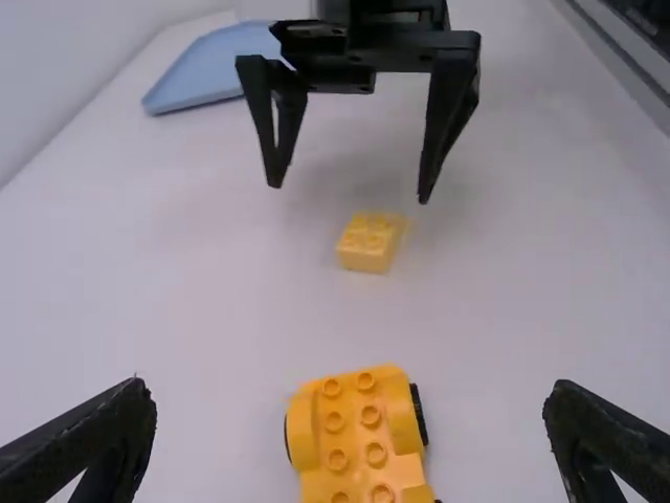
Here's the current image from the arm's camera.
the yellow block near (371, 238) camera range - 251 mm
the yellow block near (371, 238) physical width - 34 mm
